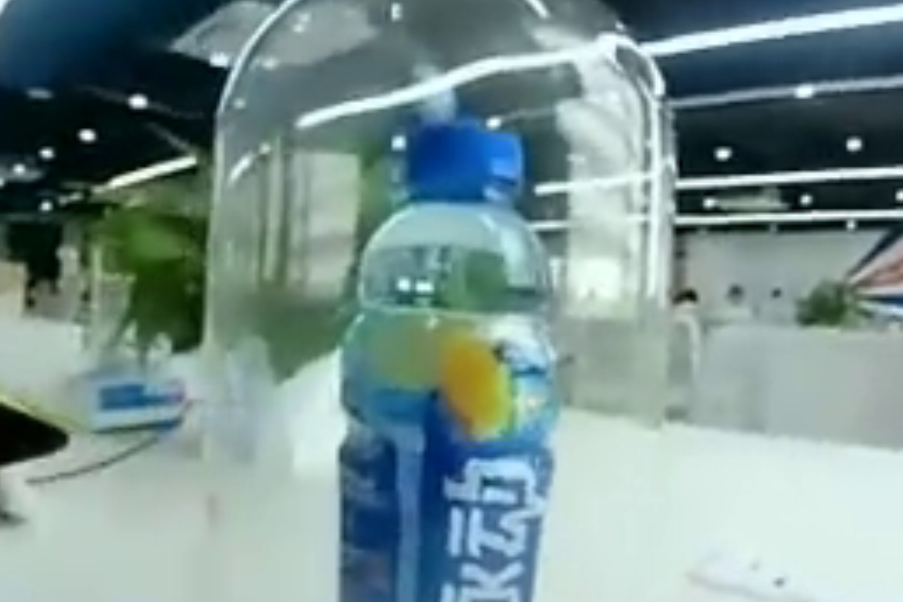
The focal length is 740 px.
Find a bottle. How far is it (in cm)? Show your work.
Location: (449, 344)
Opposite edges: (346, 440), (552, 445)
Span in pixels = √((552 - 346)² + (445 - 440)²) = 206 px
Actual span ≈ 6.2 cm
Distance from the camera = focal length × actual span / span in pixels = 740 × 6.2 / 206 = 22.3 cm
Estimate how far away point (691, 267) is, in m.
5.233
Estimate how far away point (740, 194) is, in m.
5.031
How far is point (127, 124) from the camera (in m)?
4.929
